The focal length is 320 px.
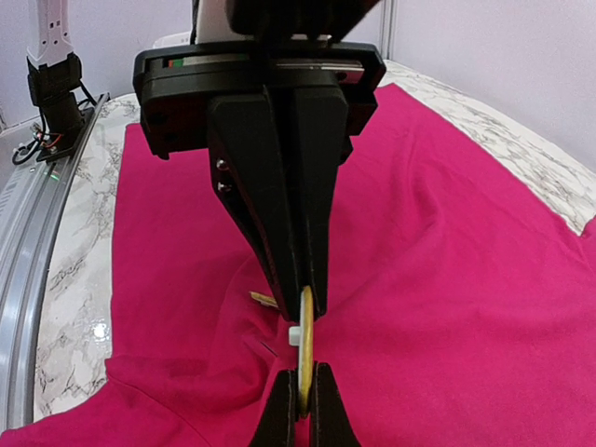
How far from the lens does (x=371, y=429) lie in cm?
13.2

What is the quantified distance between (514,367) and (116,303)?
0.869 feet

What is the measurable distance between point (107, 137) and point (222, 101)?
0.41m

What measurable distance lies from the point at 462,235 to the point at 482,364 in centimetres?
11.7

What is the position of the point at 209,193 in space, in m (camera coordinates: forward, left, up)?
(0.292, 0.075, 0.026)

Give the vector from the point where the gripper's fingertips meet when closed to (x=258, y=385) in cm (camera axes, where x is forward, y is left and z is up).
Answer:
(4.8, 1.7, -2.7)

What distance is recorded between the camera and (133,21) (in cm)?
54.7

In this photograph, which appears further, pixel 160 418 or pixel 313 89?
pixel 160 418

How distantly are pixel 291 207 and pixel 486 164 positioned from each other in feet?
1.08

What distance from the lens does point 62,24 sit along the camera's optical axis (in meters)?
0.30

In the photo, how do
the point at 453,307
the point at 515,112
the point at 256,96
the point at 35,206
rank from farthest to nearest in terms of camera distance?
the point at 515,112, the point at 35,206, the point at 453,307, the point at 256,96

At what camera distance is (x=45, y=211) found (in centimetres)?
28.5

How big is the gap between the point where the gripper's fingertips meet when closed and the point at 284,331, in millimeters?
73

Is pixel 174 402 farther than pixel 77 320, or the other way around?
pixel 77 320

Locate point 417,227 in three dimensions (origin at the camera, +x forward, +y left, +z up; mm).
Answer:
(250, -105, -5)

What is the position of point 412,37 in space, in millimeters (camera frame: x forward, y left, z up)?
(689, -311, 469)

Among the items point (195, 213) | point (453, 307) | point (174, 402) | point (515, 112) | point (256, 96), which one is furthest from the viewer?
point (515, 112)

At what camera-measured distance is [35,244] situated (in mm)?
246

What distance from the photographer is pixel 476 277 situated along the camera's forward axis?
20.7 centimetres

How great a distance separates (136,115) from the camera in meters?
0.47

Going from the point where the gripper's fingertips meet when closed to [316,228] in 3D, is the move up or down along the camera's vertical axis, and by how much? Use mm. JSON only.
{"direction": "up", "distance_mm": 49}

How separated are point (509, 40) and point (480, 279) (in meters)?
0.53

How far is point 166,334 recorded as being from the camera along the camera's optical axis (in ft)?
0.59

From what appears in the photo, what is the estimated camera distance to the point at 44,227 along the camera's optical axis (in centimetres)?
26.5

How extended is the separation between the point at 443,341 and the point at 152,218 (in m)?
0.25

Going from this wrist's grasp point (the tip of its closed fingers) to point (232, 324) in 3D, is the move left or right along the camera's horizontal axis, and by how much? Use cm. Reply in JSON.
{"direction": "left", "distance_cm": 3.4}

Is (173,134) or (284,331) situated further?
(284,331)
